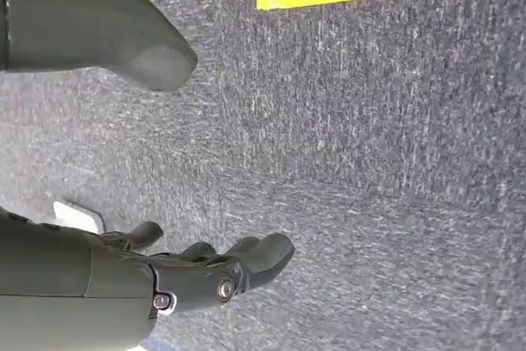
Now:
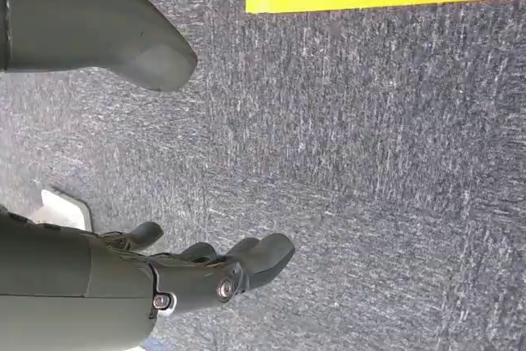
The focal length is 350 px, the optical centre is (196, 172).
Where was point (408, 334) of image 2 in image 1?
[445, 337]
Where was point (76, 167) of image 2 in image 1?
[87, 177]
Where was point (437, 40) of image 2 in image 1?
[463, 24]
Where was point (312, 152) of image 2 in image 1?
[332, 150]
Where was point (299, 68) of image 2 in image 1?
[315, 64]
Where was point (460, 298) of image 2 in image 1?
[500, 297]
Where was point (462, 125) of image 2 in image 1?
[495, 112]
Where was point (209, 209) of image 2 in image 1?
[226, 213]
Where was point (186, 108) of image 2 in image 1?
[199, 111]
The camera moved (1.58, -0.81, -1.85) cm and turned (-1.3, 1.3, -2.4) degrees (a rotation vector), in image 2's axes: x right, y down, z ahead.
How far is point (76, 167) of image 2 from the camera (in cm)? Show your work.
Same point in image 1: (87, 177)
Lens distortion: small
Corrected for the turn = (87, 177) rotated by (1.3, -1.3, 2.4) degrees = (78, 164)
Shift in y = 164 - 167 = -3 px, too small to triangulate
Depth by eye ≈ 115.8 cm
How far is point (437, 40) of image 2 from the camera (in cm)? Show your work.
Same point in image 1: (463, 24)
Lens distortion: small
Corrected for the turn = (463, 24) rotated by (1.3, -1.3, 2.4) degrees = (459, 28)
Shift in x = 459 - 437 = 22 px
Pixels from centre = 459 - 196 = 263 px
Depth = (focal length * move right - pixels from centre * move ahead) / shift = (350 * 1.58 - 263 * (-1.85)) / 22 = (553 - (-486.55)) / 22 = 1039.55 / 22 = 47.3 cm
